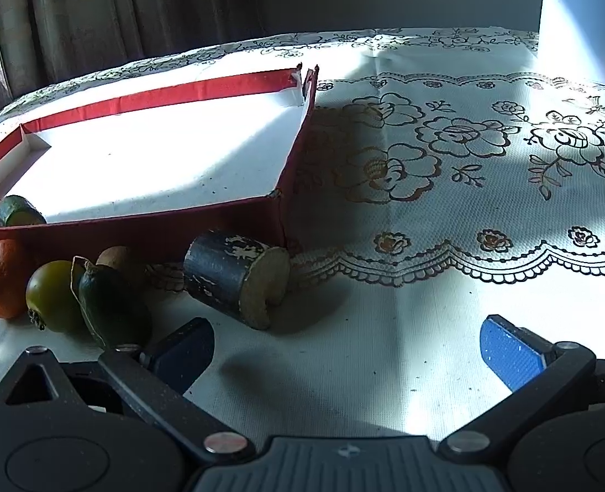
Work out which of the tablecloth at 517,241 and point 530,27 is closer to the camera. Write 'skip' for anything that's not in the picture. tablecloth at 517,241
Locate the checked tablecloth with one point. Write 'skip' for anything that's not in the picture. skip
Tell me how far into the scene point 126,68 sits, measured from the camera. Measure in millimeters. 587
